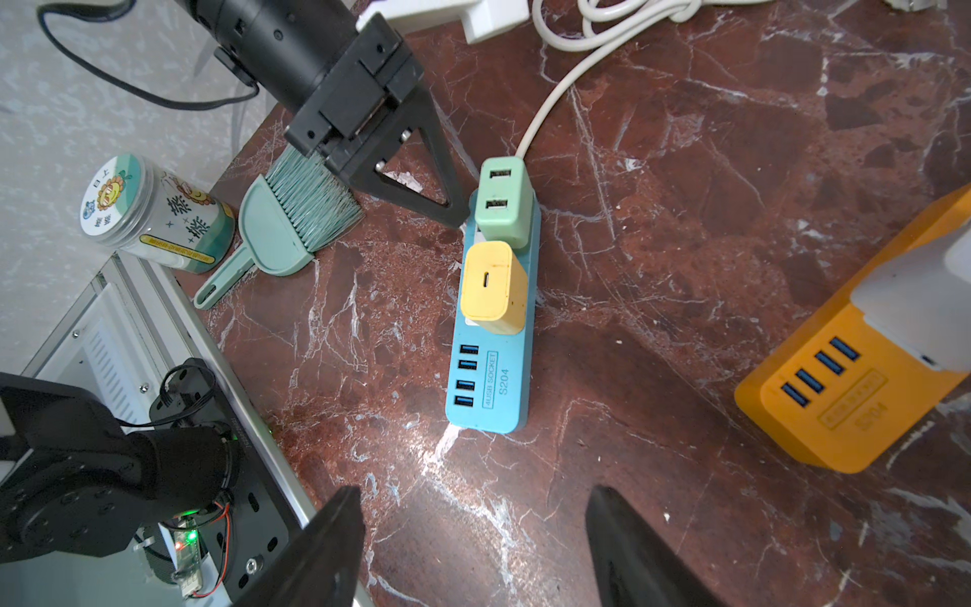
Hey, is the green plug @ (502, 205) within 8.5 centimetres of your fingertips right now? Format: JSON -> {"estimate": false}
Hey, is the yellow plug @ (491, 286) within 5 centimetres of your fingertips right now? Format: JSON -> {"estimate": false}
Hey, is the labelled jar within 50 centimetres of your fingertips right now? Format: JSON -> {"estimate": true}
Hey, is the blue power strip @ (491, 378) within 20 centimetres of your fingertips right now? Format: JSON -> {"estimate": true}
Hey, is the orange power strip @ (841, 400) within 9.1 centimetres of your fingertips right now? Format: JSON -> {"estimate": false}
